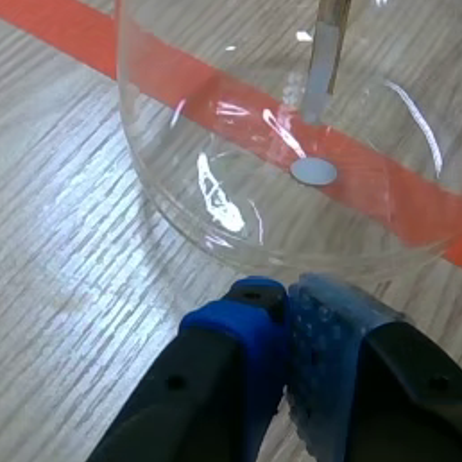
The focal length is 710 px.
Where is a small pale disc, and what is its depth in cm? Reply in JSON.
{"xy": [317, 171], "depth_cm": 18.8}
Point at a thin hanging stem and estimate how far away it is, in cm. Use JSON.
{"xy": [332, 13], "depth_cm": 21.8}
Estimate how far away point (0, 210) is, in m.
0.180
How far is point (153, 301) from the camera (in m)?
0.169
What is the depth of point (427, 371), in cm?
9.3
